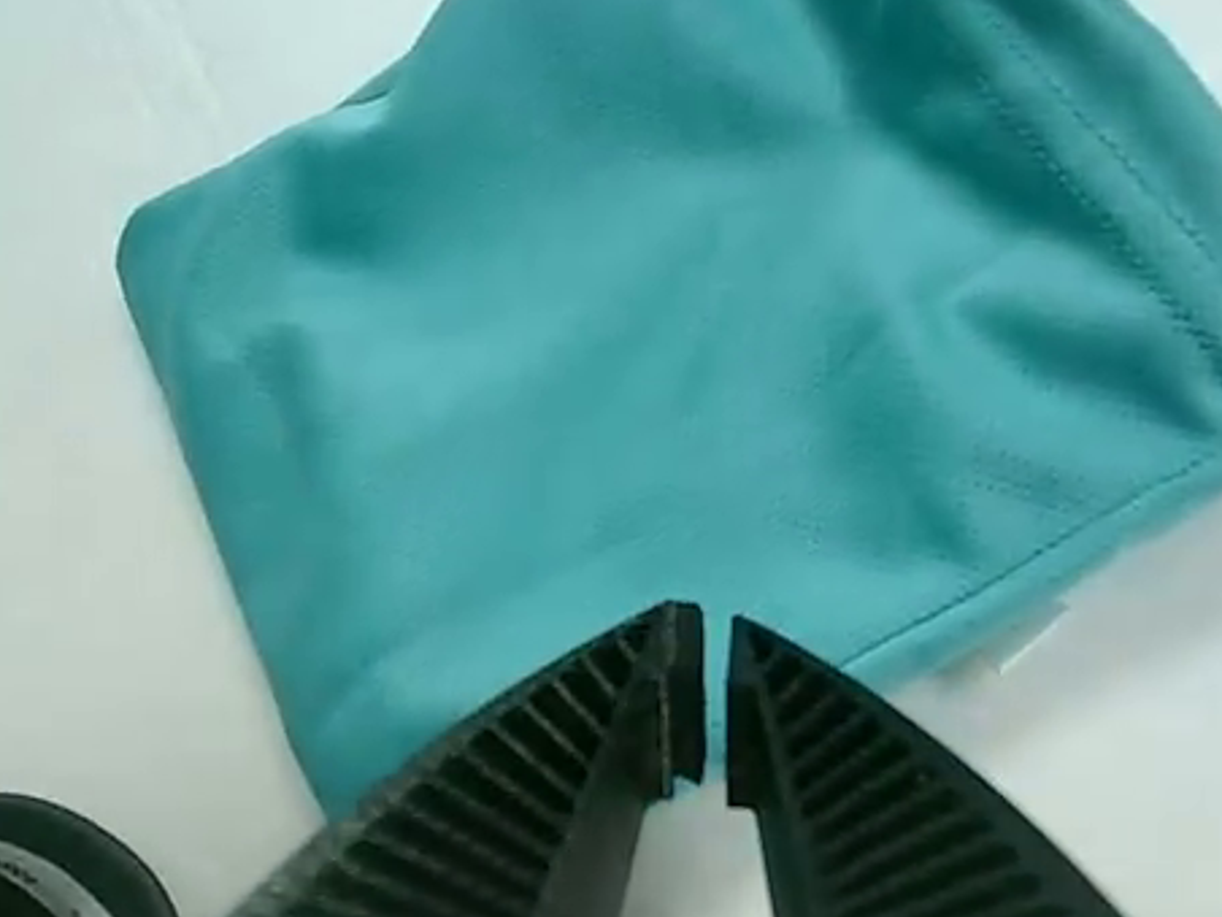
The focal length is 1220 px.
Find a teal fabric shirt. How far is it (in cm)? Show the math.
Location: (788, 261)
Opposite edges: (238, 593), (1167, 45)
Apparent size = √((1167 − 238)² + (593 − 45)²) = 1079 px
Physical size ≈ 15.8 cm
Depth = focal length × physical size ÷ apparent size = 1220 × 15.8 ÷ 1079 = 17.9 cm
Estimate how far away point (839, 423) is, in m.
0.172
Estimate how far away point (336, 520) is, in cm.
17.9
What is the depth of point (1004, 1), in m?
0.174
